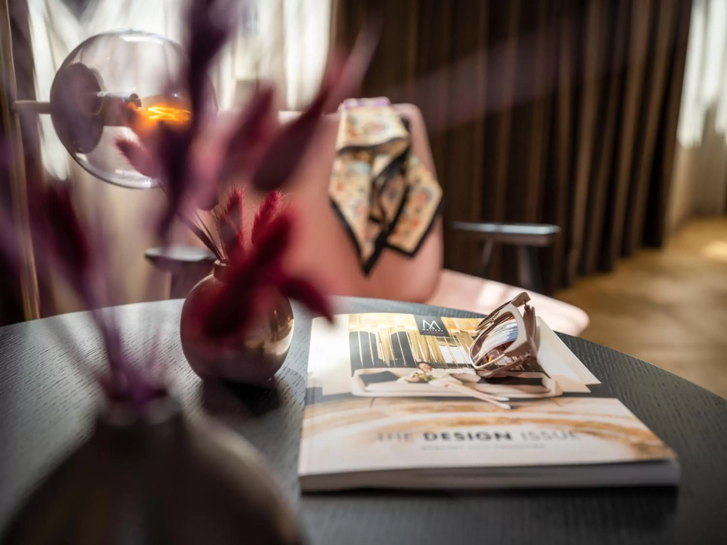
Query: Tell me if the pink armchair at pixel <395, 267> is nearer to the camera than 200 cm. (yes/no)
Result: yes
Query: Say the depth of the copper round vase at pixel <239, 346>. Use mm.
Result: 592 mm
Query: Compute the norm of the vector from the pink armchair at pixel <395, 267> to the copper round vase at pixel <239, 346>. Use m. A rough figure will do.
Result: 0.78 m
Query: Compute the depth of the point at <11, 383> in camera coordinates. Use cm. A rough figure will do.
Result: 65 cm
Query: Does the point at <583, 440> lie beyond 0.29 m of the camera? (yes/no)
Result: yes
